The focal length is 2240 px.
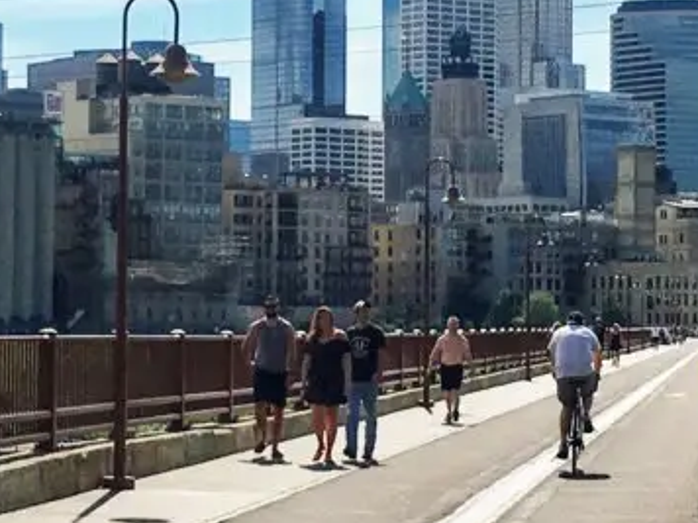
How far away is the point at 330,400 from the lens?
2762cm

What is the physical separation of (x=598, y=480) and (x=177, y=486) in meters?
4.95

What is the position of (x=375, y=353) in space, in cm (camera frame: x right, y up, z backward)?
(34, -118, -2888)

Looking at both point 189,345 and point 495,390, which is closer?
point 189,345

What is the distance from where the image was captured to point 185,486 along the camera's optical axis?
78.9ft

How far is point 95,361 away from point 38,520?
15.3 feet

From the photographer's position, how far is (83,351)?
950 inches

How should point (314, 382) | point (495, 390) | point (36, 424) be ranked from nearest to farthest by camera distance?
point (36, 424) → point (314, 382) → point (495, 390)

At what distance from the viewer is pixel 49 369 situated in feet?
74.6

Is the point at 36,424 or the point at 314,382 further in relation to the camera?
the point at 314,382

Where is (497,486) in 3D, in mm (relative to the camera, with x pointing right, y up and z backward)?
(1600, -2441, -24435)

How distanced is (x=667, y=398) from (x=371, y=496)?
32357 millimetres

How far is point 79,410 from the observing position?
23658 mm

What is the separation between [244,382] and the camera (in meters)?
32.2

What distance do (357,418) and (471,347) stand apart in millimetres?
31280

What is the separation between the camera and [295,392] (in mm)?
33274

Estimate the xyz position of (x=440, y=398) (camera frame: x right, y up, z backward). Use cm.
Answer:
(199, -300, -4931)

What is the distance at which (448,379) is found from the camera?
3849cm

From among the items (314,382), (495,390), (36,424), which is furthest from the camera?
(495,390)

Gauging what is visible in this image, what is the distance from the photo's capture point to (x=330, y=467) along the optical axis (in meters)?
27.1

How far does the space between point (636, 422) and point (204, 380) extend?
1371cm

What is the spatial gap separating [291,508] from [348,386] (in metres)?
7.24

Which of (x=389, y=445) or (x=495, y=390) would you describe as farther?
(x=495, y=390)
